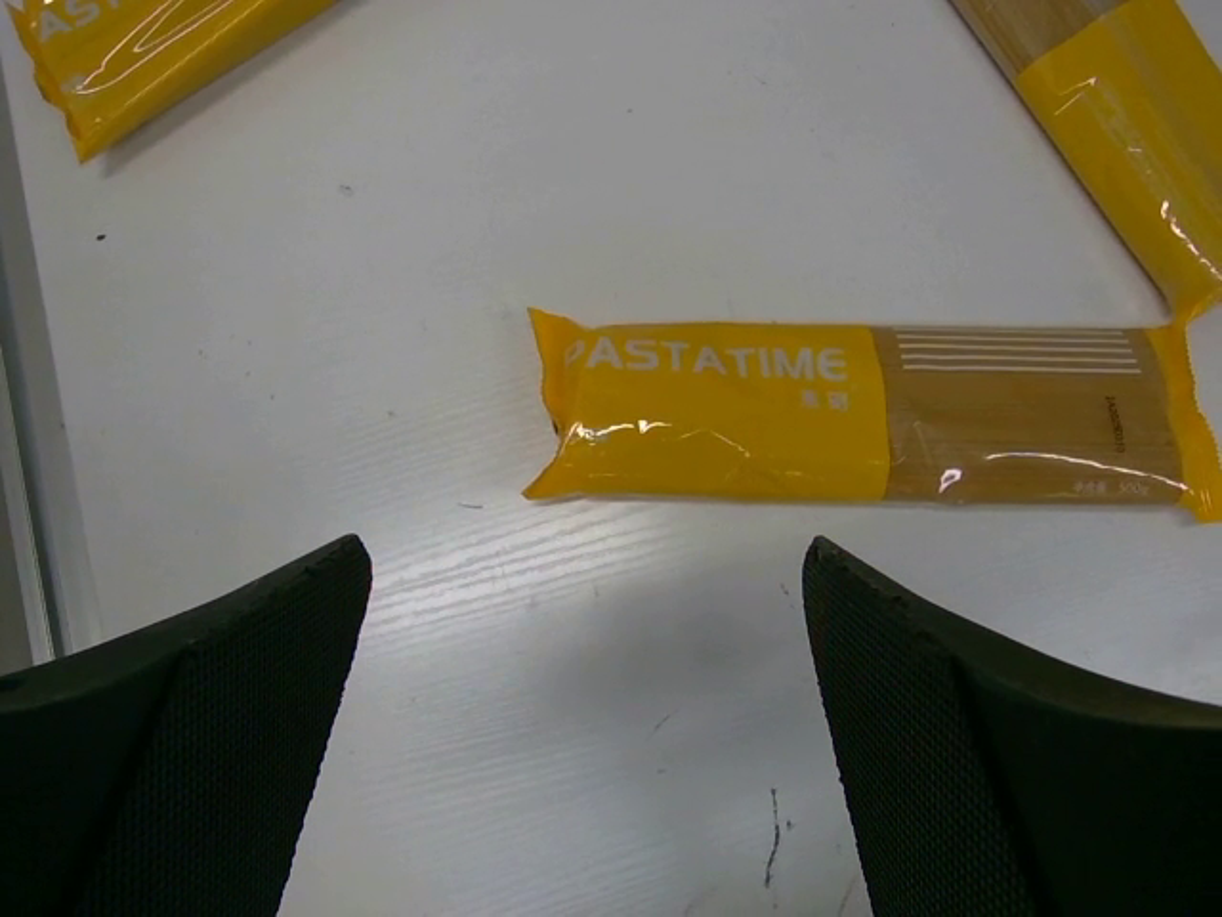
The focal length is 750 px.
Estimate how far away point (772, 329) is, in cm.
33.8
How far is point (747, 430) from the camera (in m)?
0.314
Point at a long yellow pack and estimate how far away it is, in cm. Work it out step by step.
Position in the image: (728, 411)
Edge pixels: (547, 403), (1206, 424)
Apparent size = sqrt((1206 - 547)^2 + (424 - 403)^2) = 659 px
Physical size ≈ 28.9 cm
Distance = focal length * physical size / apparent size = 750 * 28.9 / 659 = 32.9 cm
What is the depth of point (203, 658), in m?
0.095
